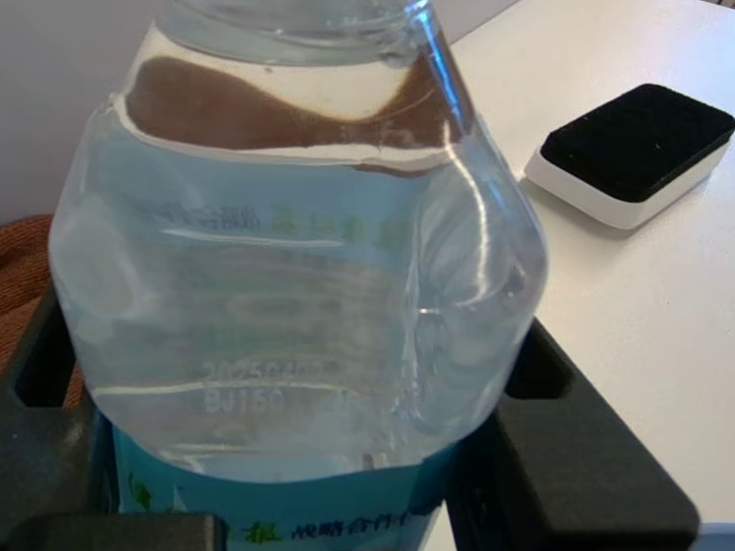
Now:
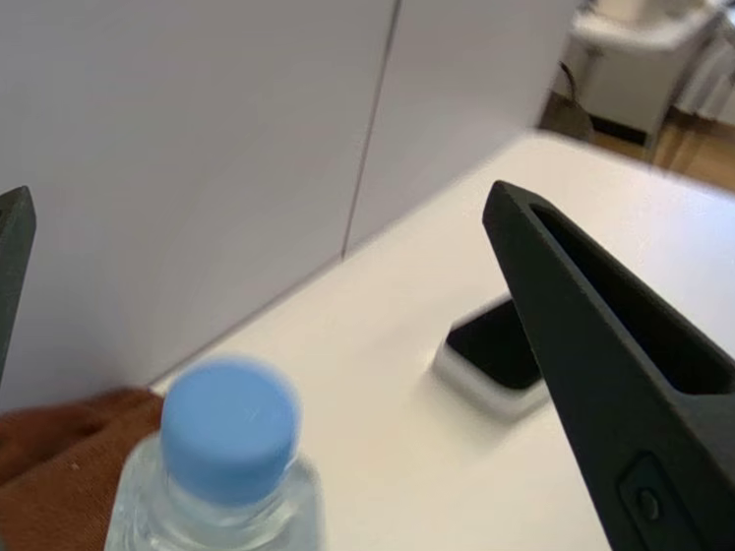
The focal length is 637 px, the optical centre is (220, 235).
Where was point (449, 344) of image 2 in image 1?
[548, 155]
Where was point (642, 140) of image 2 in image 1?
hidden
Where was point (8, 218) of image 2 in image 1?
on the gripper
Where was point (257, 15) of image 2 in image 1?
out of view
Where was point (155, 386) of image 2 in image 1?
hidden
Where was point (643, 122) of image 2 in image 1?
hidden
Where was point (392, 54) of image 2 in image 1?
out of view
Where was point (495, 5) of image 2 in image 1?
out of view
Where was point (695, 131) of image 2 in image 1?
hidden
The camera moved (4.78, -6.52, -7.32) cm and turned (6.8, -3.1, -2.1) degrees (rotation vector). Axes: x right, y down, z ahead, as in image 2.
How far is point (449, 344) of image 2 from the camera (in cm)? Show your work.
In image 1: (548, 155)
Lens distortion: small
Corrected for the turn = (548, 155) rotated by (-6.8, 3.1, 2.1) degrees = (592, 243)
Shift in x = 592 − 449 = 143 px
Pixels from centre = 592 − 220 = 372 px
Depth = (focal length × move right − pixels from centre × move ahead) ÷ shift = (637 × 4.78 − 372 × (-7.32)) ÷ 143 = (3044.86 − (-2723.04)) ÷ 143 = 5767.9 ÷ 143 = 40.3 cm
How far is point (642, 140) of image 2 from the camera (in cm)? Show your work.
In image 1: hidden, so can't triangulate
Depth ≈ 197.1 cm
